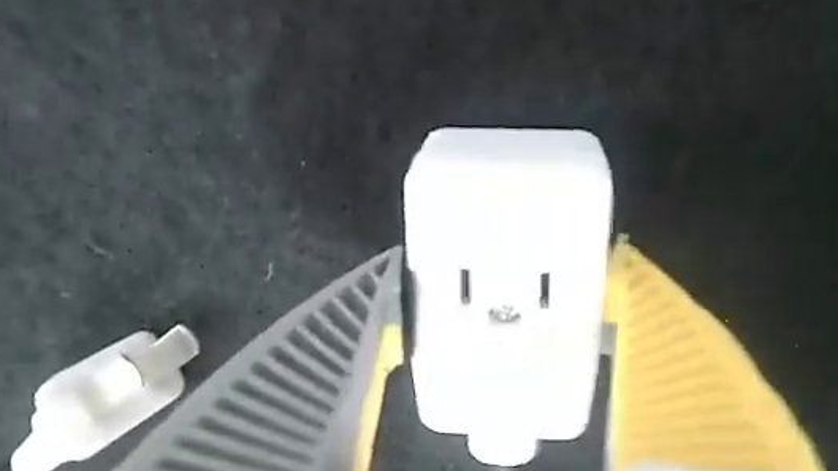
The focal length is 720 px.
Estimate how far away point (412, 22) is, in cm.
11.6
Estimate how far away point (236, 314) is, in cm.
13.8
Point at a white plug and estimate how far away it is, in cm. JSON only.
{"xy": [509, 208], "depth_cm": 10.4}
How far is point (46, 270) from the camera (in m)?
0.137
